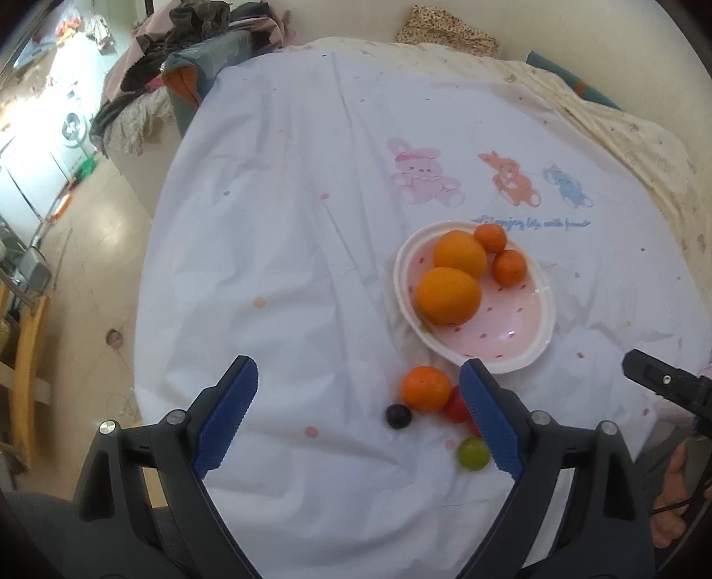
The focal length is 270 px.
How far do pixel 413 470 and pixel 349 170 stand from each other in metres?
0.373

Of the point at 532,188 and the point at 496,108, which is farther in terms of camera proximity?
the point at 496,108

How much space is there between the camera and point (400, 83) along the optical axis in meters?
0.564

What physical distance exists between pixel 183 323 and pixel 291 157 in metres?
0.277

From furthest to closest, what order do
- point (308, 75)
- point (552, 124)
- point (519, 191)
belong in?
1. point (552, 124)
2. point (308, 75)
3. point (519, 191)

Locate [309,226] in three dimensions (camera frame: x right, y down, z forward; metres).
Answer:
(-0.054, -0.068, 0.305)

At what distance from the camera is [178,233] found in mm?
280

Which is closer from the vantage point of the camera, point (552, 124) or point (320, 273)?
point (320, 273)

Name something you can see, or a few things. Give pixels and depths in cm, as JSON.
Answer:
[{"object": "cloth", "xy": [289, 249], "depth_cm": 28.2}, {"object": "small mandarin", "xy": [426, 387], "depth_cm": 20.9}, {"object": "pink-and-white plate", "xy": [525, 329], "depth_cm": 26.9}, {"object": "green grape", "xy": [475, 453], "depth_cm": 18.9}]

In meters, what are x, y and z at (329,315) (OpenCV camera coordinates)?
(-0.026, 0.028, 0.254)

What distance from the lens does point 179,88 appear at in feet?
0.918

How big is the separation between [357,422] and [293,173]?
1.040 ft

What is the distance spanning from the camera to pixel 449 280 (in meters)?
0.243

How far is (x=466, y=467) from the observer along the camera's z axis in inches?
7.55

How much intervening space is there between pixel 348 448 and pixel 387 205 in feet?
0.941

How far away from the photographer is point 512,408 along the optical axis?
7.1 cm

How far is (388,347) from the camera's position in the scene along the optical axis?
0.816 feet

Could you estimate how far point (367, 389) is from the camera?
0.747 feet
